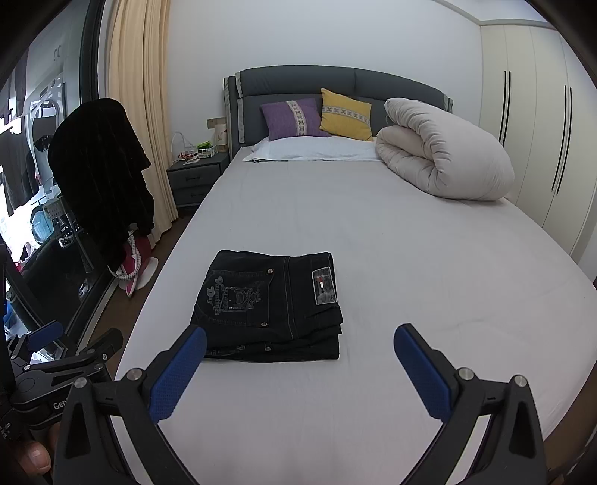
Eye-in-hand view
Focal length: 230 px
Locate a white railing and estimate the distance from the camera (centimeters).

No white railing visible.

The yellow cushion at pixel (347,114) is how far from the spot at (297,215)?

113.0 centimeters.

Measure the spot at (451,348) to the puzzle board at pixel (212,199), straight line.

No puzzle board in this image.

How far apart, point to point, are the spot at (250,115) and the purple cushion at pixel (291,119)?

39.9 centimeters.

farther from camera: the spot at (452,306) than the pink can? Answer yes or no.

Not visible.

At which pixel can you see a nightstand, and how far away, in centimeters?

(198,179), 150.5 centimeters

